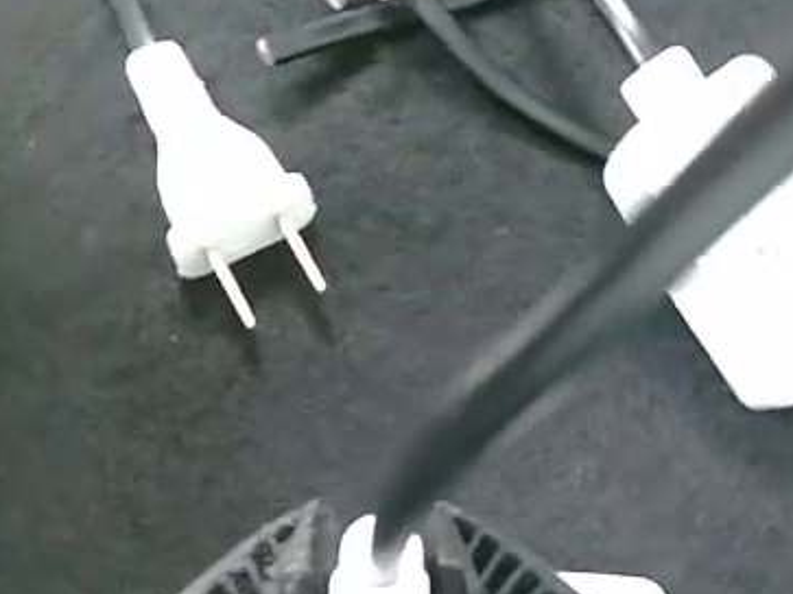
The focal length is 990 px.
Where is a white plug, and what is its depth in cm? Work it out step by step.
Location: (230, 199)
Opposite edges: (160, 194), (281, 165)
Apparent size = √((281 - 160)² + (194 - 165)²) = 124 px
Actual size ≈ 1.9 cm
Depth = focal length · actual size / apparent size = 990 · 1.9 / 124 = 15.2 cm
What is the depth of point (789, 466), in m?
0.161
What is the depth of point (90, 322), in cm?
16.2
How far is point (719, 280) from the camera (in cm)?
14.8
